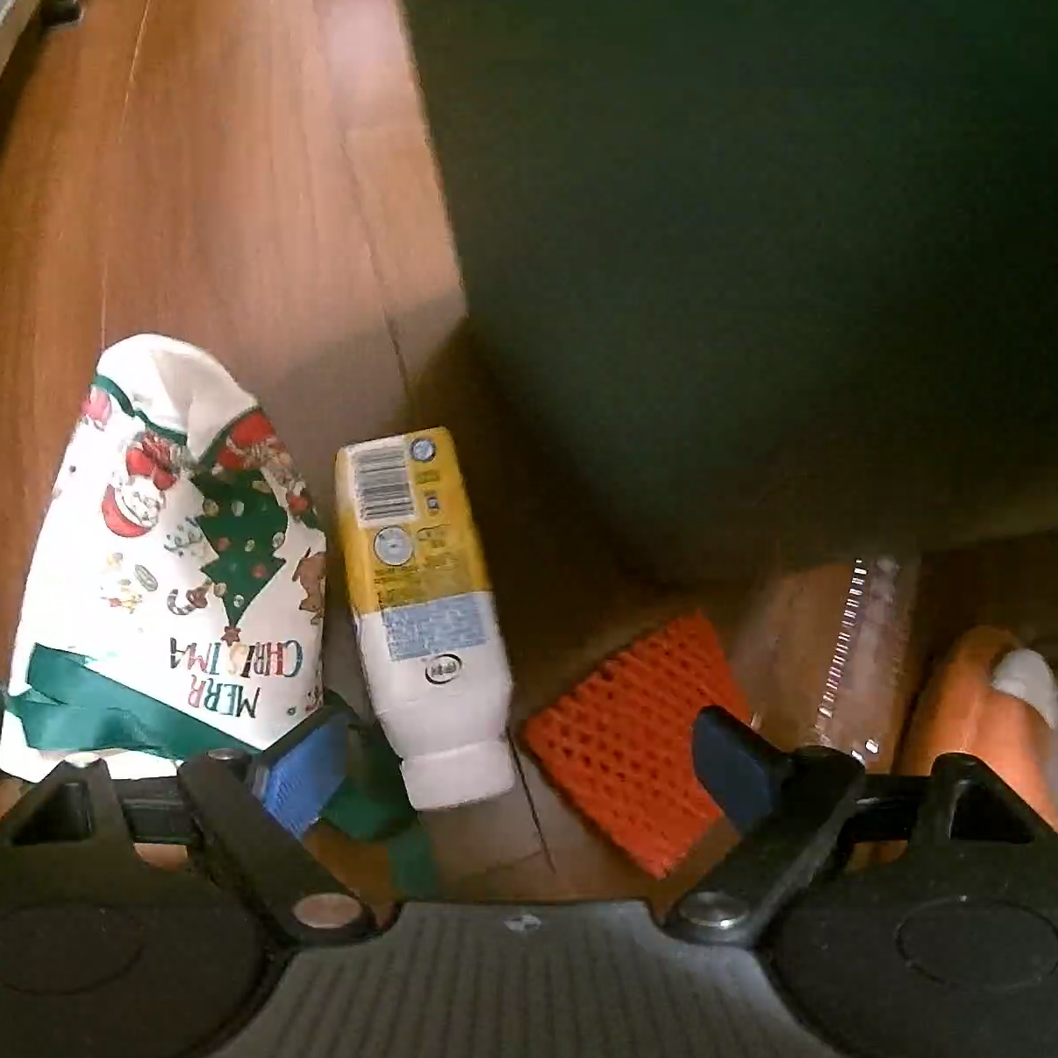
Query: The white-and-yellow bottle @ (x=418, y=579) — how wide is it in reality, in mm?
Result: 46
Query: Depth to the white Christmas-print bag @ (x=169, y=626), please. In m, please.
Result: 0.223
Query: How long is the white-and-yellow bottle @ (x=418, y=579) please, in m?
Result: 0.128
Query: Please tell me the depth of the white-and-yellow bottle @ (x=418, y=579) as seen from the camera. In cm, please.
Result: 21.6
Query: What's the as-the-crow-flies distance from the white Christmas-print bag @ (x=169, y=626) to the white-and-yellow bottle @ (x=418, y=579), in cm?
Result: 10.1
